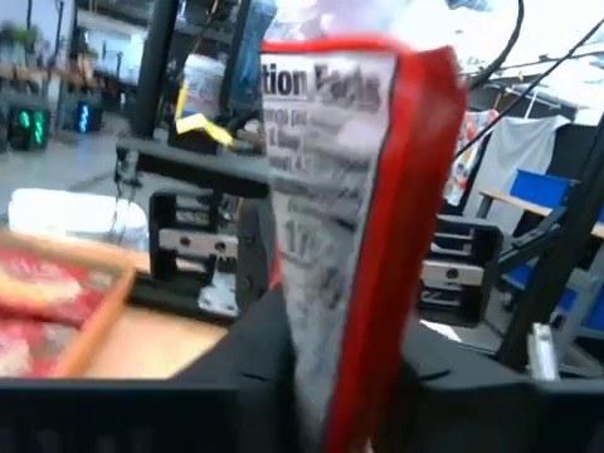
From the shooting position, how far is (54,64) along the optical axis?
4.368 metres

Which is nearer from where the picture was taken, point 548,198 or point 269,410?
point 269,410

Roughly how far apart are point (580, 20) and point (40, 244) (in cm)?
510.9

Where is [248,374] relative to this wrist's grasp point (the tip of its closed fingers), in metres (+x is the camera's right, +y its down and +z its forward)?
(-0.012, 0.002, -0.050)

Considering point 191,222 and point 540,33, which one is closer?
point 191,222

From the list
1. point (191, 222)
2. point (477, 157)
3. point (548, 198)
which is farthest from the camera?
point (477, 157)

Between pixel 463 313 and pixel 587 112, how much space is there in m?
5.161

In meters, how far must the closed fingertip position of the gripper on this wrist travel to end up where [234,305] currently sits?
0.440

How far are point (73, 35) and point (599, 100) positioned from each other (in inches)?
224.85

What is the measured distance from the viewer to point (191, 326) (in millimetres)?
497

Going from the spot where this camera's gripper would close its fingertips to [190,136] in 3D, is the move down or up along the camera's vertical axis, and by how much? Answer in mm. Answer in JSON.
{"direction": "up", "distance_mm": 215}

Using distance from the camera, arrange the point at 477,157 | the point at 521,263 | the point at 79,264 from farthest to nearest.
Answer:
1. the point at 477,157
2. the point at 521,263
3. the point at 79,264

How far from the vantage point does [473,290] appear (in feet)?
0.713

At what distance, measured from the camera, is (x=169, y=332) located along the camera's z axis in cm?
47.0

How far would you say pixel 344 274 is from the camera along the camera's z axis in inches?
2.31

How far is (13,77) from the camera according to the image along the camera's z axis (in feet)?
13.093

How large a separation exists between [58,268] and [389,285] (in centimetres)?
46.0

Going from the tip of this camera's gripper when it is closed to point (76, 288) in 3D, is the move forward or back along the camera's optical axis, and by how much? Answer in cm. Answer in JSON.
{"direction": "forward", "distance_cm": 28.6}

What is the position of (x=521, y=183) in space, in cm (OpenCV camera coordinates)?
(161.8, -32.0, 308.9)

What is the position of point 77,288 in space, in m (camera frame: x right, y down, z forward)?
(-0.227, 0.063, 0.397)

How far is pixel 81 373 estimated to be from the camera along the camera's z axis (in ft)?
1.149

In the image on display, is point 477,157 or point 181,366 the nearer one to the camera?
point 181,366

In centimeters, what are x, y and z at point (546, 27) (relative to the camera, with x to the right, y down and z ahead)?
(244.1, -199.4, 419.0)

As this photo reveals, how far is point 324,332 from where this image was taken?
0.204 ft

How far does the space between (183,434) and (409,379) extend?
0.037 metres

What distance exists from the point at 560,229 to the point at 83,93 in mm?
5257

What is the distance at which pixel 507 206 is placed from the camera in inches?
130.66
